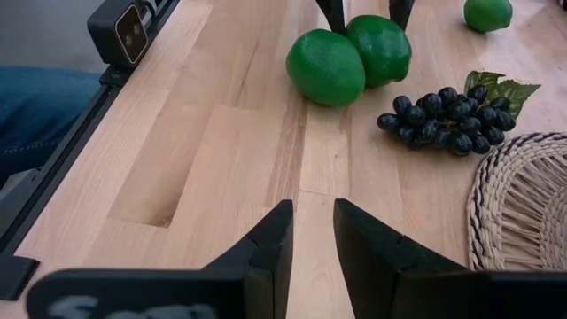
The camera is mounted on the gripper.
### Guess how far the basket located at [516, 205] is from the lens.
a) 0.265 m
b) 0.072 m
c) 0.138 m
a)

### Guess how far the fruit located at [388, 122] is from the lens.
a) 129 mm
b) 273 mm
b)

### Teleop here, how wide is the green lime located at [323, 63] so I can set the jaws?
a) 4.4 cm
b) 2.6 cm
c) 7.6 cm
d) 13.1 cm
c)

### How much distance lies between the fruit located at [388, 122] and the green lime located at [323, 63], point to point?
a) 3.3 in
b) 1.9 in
a)

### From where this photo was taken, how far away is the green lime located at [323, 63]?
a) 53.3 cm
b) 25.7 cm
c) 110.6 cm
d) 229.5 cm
b)

